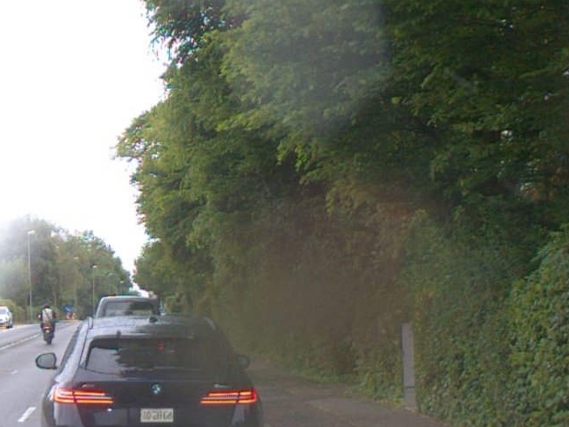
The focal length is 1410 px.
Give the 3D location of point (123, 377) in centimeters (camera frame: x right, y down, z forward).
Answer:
(-123, 120, 1068)

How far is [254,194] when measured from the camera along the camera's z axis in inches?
1197

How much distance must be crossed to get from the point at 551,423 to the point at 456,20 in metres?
3.75

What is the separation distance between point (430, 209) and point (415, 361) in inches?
104

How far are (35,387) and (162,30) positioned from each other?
2254 cm

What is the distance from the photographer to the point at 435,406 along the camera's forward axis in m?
18.2

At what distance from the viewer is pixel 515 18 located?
1491 centimetres

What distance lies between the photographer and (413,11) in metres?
12.4

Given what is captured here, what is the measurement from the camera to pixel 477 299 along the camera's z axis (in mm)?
15955

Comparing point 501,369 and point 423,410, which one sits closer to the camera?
point 501,369

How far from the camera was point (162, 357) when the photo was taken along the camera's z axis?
35.1ft

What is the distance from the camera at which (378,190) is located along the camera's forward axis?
2046 cm

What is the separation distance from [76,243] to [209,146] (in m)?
21.1

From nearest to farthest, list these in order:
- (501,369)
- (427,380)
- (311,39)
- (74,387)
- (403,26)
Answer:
(74,387)
(403,26)
(501,369)
(427,380)
(311,39)

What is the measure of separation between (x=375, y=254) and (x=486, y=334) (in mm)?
13393

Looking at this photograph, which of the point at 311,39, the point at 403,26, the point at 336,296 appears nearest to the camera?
the point at 403,26

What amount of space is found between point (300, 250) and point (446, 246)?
11779 millimetres

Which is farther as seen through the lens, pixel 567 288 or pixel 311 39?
pixel 311 39

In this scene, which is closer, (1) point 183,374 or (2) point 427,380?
(1) point 183,374

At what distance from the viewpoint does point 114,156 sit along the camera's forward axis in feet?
246

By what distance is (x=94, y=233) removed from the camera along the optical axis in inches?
421

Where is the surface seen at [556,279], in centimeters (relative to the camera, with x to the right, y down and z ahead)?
(246, 58, 1315)

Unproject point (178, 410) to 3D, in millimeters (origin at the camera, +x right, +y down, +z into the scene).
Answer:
(-801, 1417, 10588)
